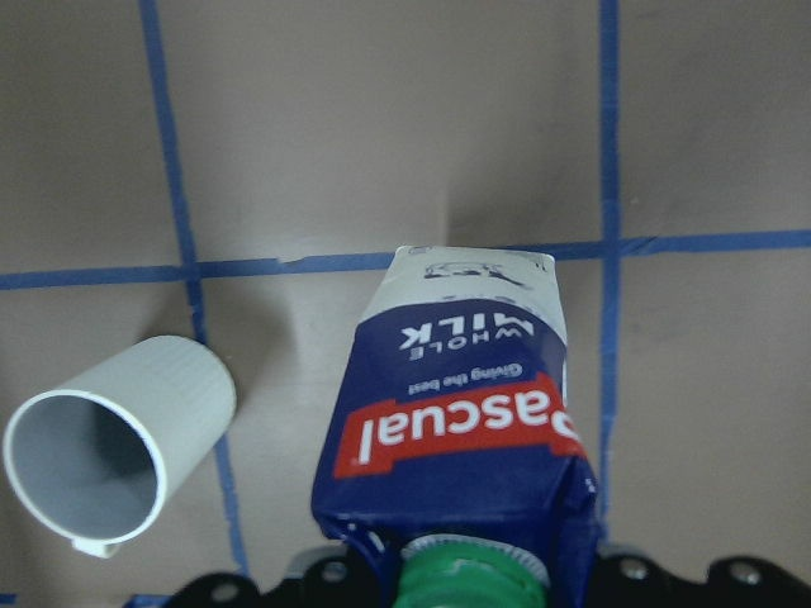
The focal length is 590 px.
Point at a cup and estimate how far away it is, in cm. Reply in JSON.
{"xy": [99, 449], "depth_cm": 33.9}
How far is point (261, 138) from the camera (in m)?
0.328
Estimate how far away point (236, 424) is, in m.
0.377
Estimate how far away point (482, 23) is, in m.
0.304
